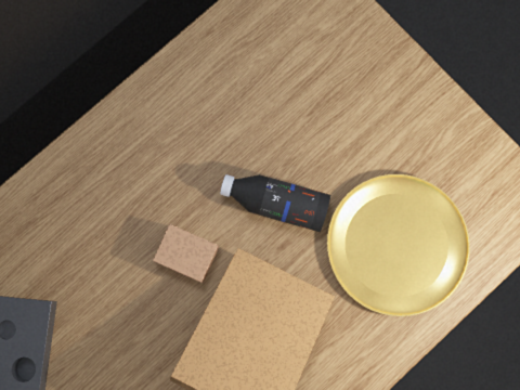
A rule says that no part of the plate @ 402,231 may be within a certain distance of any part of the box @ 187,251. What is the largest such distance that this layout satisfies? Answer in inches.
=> 6.2
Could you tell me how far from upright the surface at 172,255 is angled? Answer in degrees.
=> 90
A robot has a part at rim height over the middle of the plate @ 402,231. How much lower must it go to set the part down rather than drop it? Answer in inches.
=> 0.5
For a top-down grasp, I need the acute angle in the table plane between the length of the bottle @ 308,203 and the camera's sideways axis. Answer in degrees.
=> 16
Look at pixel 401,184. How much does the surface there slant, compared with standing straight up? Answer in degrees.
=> 67
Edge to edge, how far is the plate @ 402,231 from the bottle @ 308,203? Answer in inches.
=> 0.5
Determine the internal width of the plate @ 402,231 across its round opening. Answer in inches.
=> 7.9
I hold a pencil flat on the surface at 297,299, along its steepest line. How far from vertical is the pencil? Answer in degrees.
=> 70
